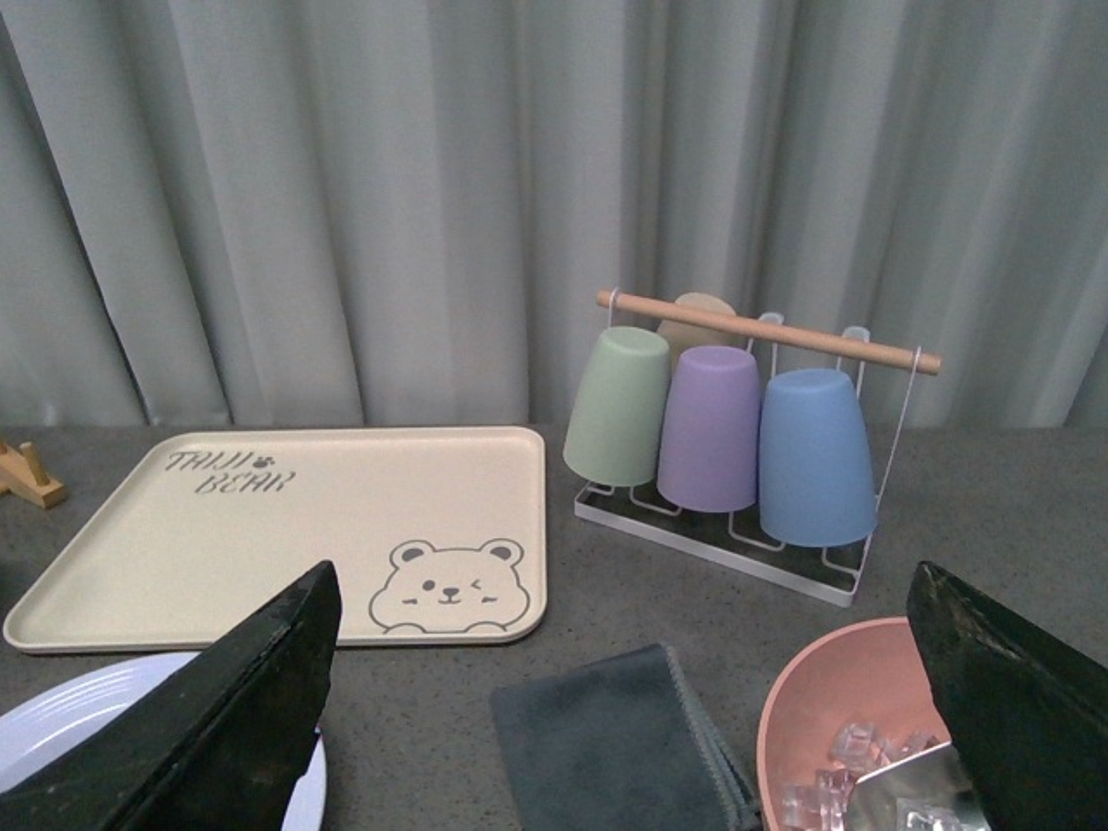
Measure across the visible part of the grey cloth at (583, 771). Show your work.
True size ≈ 12.4 cm
Opposite edges: (510, 792), (719, 733)
Size in pixels = √((719 − 510)² + (792 − 733)²) = 217 px
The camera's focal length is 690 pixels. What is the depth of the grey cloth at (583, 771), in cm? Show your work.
Distance from the camera = focal length × true size / size in pixels = 690 × 12.4 / 217 = 39.4 cm
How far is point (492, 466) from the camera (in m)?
0.665
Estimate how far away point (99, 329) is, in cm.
67.4
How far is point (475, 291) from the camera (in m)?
0.652
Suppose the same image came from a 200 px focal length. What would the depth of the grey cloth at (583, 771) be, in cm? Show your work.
Distance from the camera = focal length × true size / size in pixels = 200 × 12.4 / 217 = 11.4 cm
